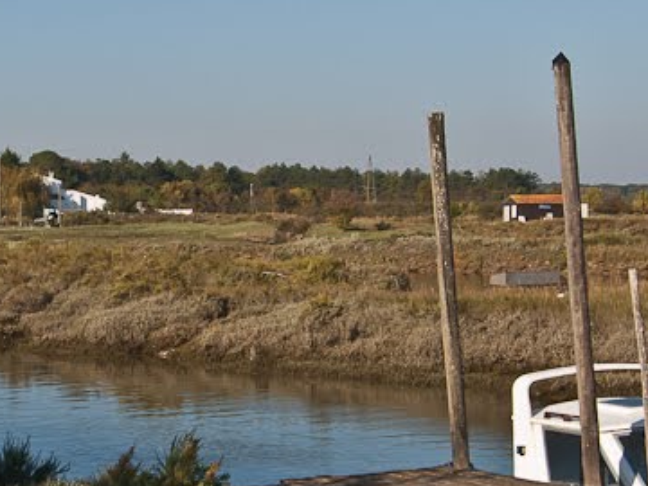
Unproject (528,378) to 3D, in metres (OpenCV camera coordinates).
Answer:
(2.01, 1.35, 17.06)

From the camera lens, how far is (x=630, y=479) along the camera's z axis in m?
15.7

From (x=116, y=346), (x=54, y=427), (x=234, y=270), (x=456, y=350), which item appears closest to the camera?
(x=456, y=350)

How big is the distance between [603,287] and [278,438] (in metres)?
17.9

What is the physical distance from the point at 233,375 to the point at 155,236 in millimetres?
40576

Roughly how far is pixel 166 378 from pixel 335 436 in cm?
980

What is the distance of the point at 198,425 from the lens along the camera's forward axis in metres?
28.7

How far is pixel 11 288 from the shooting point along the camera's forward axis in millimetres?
49970

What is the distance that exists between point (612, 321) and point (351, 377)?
5508 millimetres

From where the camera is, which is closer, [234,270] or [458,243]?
[234,270]

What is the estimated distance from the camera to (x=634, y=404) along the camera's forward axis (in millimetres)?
16742

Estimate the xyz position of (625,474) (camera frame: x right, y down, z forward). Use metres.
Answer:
(2.70, 2.10, 15.71)

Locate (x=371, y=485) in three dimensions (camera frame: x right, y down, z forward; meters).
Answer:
(0.42, 2.20, 15.42)

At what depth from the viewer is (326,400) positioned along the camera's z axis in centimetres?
3243

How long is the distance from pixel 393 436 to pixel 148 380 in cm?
1013

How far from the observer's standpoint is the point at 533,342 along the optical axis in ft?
117

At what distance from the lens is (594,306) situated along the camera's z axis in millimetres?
37377

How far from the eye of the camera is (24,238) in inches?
2935

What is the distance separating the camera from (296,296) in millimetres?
44118

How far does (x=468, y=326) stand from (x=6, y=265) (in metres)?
22.8

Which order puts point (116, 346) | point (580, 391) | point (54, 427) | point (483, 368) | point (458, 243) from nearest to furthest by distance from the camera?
point (580, 391), point (54, 427), point (483, 368), point (116, 346), point (458, 243)

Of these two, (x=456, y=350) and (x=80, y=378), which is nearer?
(x=456, y=350)

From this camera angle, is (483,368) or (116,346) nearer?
(483,368)
